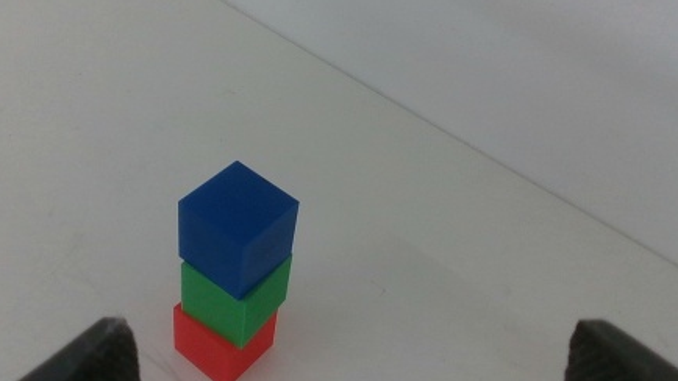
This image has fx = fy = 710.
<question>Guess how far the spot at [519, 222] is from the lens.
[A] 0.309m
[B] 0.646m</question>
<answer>B</answer>
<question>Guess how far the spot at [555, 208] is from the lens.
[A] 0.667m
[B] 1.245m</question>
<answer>A</answer>
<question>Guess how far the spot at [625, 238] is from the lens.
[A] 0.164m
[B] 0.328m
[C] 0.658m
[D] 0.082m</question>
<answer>C</answer>
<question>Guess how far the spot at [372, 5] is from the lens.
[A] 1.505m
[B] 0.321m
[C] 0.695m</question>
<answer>C</answer>
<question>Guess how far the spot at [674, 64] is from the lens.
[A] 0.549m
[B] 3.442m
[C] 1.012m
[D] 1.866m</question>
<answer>A</answer>
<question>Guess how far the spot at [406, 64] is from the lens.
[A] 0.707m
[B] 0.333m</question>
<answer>A</answer>
